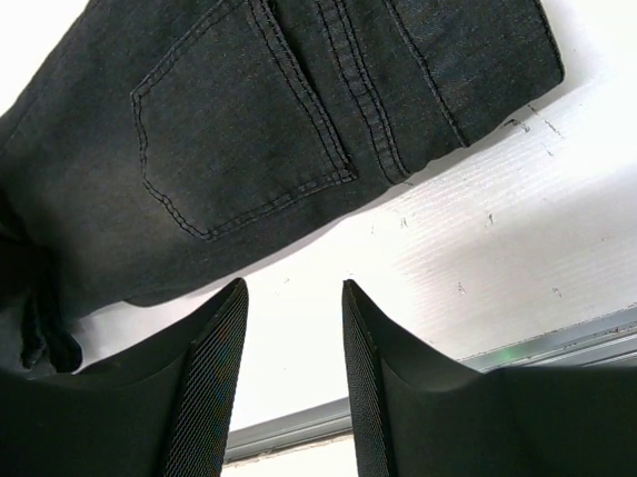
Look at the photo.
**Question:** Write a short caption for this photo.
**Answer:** Dark denim garment on a white table

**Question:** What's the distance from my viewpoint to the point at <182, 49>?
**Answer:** 0.253 meters

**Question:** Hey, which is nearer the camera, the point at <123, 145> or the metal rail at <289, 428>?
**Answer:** The point at <123, 145>

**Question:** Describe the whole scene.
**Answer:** A dark denim garment with a stitched pocket lies on a scuffed white surface. Two black gripper fingers reach in from the bottom of the view, and a grey metal strip runs along the edge of the surface behind them.

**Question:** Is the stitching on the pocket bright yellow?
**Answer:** No, the stitching is dark.

